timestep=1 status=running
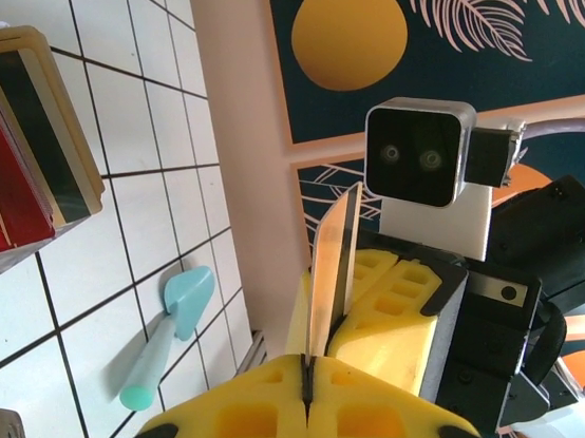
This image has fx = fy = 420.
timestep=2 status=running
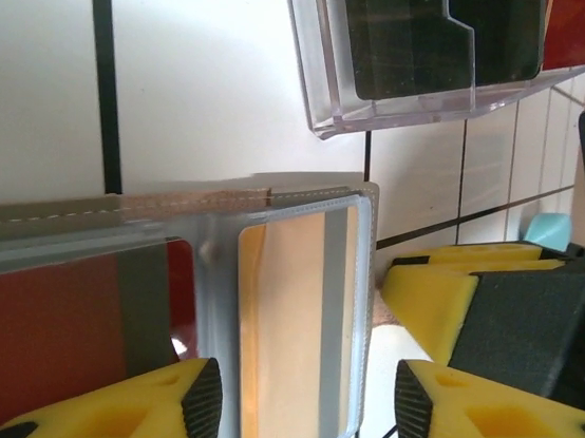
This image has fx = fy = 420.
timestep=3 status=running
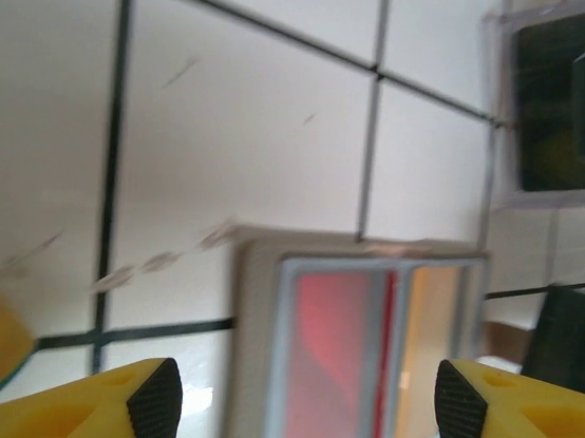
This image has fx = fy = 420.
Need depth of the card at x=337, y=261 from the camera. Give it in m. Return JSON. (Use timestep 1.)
{"value_m": 0.115}
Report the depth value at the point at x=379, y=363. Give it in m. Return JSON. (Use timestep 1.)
{"value_m": 0.123}
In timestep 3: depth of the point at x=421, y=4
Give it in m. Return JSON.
{"value_m": 0.187}
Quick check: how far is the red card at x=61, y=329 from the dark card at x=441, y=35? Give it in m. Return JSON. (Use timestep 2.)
{"value_m": 0.116}
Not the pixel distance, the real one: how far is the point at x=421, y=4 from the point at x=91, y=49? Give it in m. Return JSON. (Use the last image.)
{"value_m": 0.145}
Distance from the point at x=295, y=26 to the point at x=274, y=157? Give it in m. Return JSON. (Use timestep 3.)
{"value_m": 0.046}
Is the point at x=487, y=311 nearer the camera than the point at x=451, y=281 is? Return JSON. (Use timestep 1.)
{"value": false}
